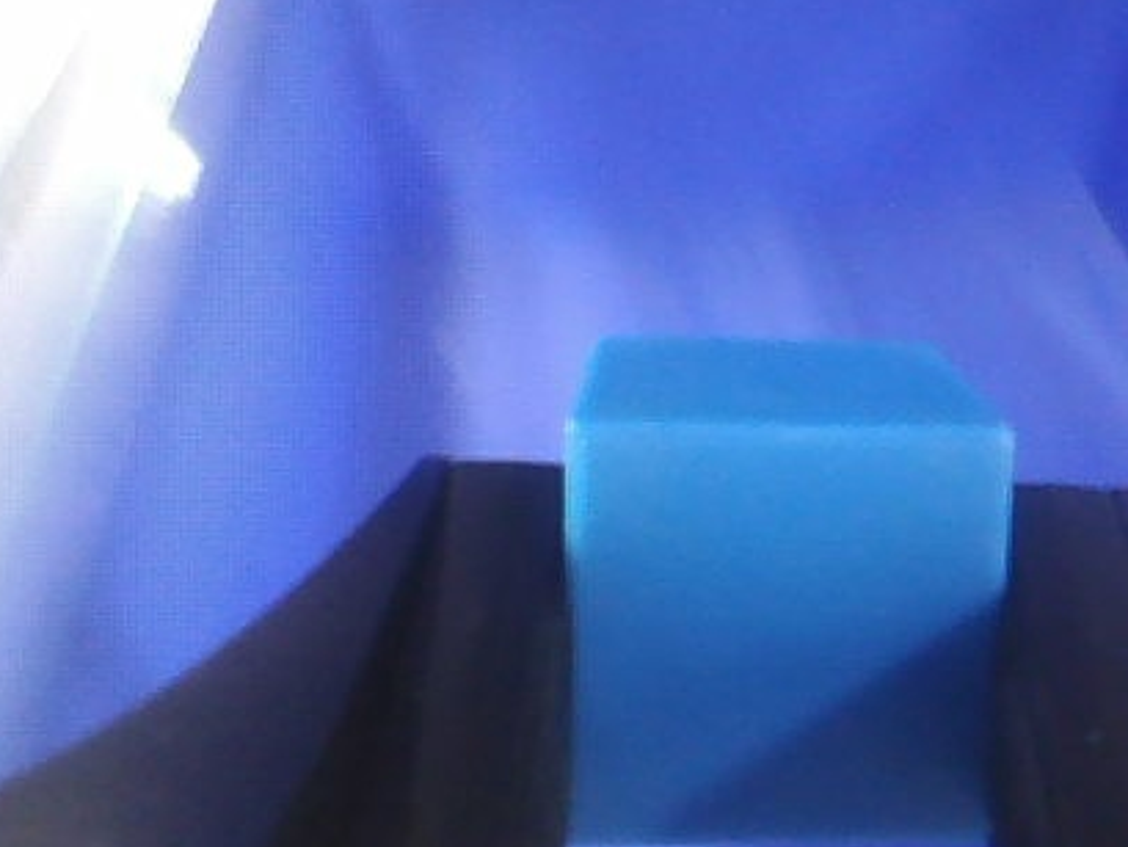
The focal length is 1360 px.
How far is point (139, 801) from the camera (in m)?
0.068
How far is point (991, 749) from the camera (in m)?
0.100
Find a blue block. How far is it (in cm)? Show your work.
Location: (790, 506)
Opposite edges: (788, 343), (788, 837)
Size in the image = 837 - 343 = 494 px
Actual size: about 3.9 cm
Distance from the camera = focal length * actual size / size in the image = 1360 * 3.9 / 494 = 10.7 cm
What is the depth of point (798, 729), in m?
0.104
